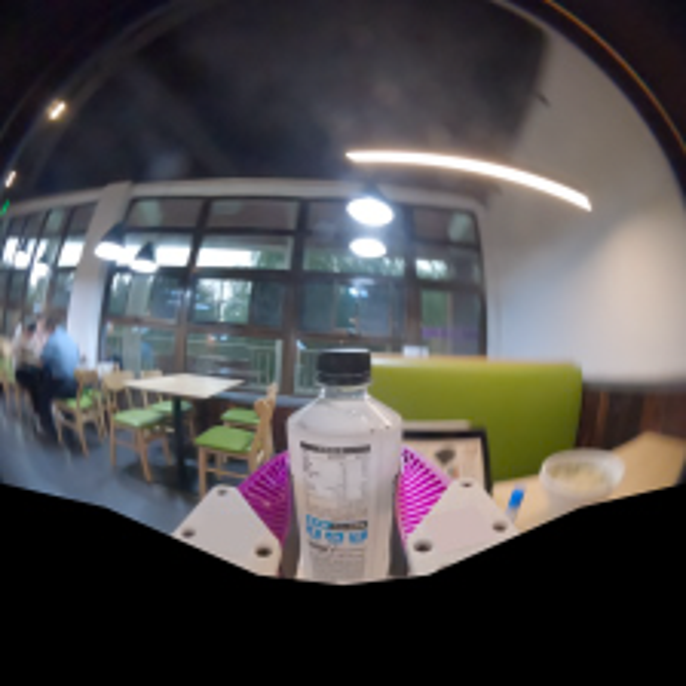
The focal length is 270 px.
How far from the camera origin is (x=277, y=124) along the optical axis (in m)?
1.833

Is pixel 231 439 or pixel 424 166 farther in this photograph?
pixel 424 166

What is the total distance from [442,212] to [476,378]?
2832 mm

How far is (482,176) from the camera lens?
226.4cm

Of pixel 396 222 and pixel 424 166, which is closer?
pixel 424 166

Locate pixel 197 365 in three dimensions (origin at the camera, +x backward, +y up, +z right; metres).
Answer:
(-2.843, -0.292, -1.755)

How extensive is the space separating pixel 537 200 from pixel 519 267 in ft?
2.388

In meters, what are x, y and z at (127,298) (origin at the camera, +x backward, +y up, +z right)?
(-2.649, 0.577, -2.927)

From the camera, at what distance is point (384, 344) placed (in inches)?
115.91

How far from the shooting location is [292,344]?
2.925 metres

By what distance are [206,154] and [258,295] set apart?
6.067 feet

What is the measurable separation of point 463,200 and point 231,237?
2.988 m

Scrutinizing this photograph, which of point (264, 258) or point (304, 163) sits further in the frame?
point (264, 258)

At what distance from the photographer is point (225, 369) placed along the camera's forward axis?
113.09 inches

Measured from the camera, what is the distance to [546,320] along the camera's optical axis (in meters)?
1.727

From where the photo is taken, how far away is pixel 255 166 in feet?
8.090

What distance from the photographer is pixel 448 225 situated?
3036mm
